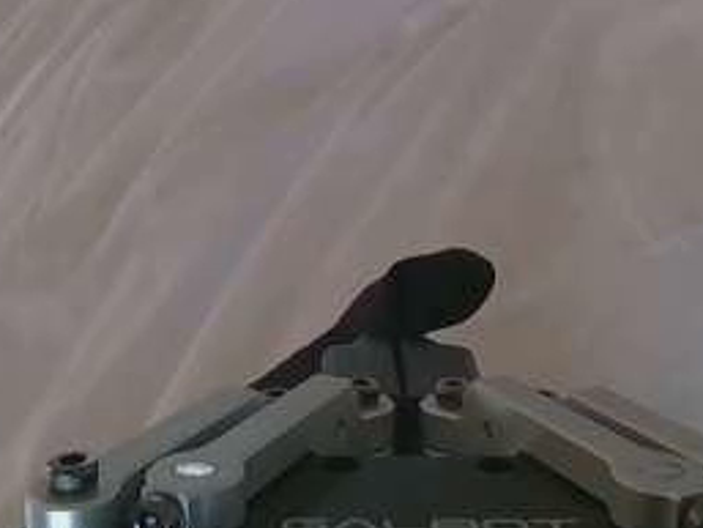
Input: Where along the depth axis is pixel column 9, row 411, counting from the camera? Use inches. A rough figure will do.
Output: around 17 inches
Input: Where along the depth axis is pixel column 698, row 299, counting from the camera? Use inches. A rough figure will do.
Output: around 11 inches
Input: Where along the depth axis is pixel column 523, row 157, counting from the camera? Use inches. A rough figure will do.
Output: around 14 inches
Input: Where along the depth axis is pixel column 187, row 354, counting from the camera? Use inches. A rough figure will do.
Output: around 15 inches
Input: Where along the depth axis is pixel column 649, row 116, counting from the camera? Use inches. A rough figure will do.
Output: around 13 inches
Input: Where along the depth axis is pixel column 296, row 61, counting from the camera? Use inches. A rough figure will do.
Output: around 20 inches
